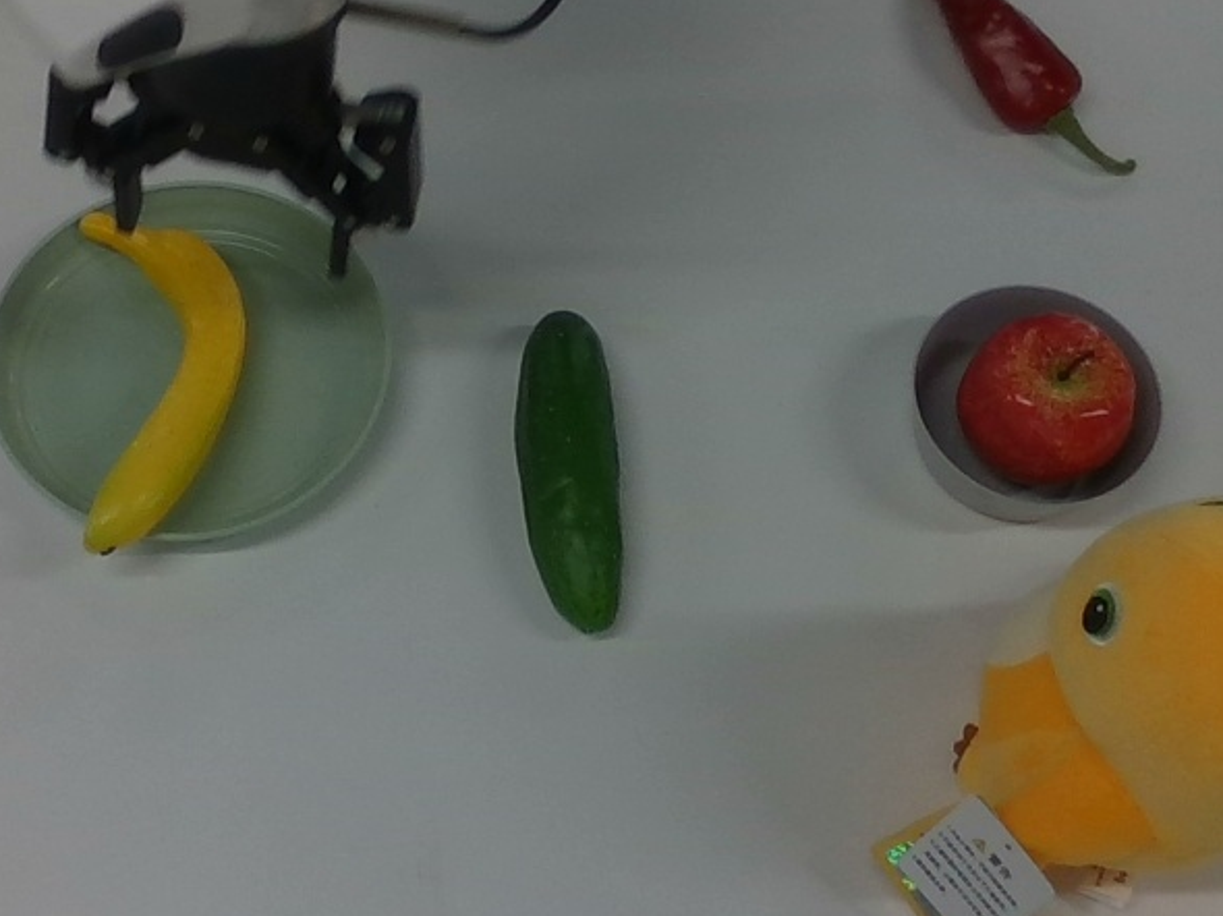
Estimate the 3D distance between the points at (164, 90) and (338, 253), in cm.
12.6
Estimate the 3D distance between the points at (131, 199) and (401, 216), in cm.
12.0
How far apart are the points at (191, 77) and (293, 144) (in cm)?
6.9
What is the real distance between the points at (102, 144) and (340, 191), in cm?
10.0
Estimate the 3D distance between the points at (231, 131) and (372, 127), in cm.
5.6
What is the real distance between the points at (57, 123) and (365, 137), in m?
0.124
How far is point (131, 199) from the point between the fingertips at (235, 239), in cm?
4.8
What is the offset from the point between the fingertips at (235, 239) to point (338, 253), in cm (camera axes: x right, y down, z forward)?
4.7, 0.8, -2.0
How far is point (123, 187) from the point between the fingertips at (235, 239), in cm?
5.7
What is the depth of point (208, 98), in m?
0.670
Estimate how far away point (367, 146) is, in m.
0.723
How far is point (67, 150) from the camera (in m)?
0.747
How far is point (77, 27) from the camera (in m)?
0.594
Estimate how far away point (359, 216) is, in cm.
75.5
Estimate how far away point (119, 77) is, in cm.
71.6
